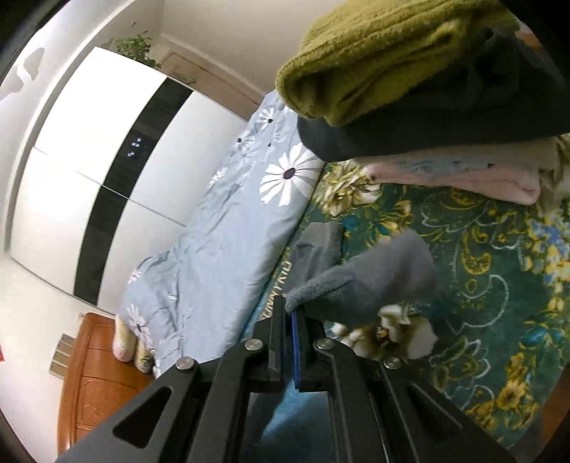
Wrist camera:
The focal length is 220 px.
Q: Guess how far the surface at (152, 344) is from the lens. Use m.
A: 0.814 m.
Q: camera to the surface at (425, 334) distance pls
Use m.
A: 0.207 m.
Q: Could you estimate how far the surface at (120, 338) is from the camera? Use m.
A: 0.911 m.
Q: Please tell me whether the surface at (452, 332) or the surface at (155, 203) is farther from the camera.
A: The surface at (155, 203).
